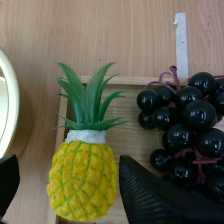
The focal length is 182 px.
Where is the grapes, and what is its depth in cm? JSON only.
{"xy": [190, 121], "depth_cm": 12.9}
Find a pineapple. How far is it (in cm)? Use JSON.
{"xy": [83, 179], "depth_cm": 13.2}
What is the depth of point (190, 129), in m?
0.13
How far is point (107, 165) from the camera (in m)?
0.14
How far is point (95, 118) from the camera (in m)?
0.15
